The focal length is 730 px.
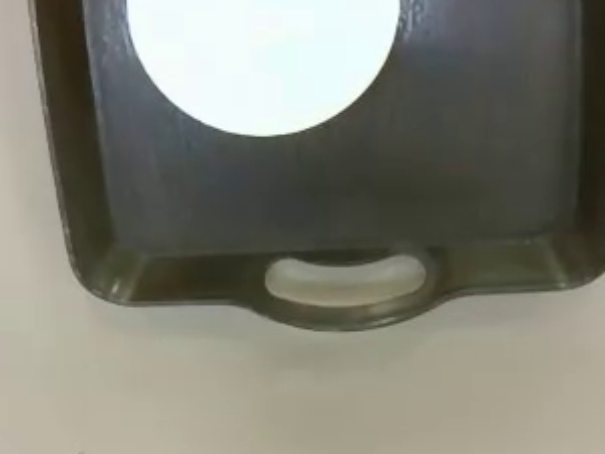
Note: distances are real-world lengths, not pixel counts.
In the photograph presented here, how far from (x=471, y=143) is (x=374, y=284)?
0.09 metres

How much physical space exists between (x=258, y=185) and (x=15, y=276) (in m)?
0.16

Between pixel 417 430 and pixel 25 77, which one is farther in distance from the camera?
pixel 417 430

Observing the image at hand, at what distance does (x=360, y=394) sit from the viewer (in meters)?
0.42

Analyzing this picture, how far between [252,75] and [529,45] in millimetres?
143

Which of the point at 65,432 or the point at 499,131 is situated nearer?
the point at 499,131

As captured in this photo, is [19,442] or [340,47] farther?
[19,442]

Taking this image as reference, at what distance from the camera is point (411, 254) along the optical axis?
0.38 meters

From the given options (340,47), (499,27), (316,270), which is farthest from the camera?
(316,270)

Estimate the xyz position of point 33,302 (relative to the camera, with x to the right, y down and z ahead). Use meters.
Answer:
(-0.160, 0.043, 0.411)

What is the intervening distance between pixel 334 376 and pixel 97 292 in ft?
0.47

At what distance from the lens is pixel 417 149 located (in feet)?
1.21

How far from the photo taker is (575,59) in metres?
0.35

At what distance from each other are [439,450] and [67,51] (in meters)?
0.32

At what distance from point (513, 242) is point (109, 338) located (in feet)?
0.78

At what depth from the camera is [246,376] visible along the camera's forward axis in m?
0.42

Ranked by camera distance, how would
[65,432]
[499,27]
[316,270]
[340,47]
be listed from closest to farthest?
1. [340,47]
2. [499,27]
3. [316,270]
4. [65,432]

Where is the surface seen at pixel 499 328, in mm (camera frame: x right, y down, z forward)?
(112, 57, 402)

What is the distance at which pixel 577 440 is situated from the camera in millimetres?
424

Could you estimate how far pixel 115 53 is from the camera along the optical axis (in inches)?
14.10

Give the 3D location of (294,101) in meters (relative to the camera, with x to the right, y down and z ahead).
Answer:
(-0.003, -0.053, 0.307)

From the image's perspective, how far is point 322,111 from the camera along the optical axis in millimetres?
307

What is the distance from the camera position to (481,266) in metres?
0.37
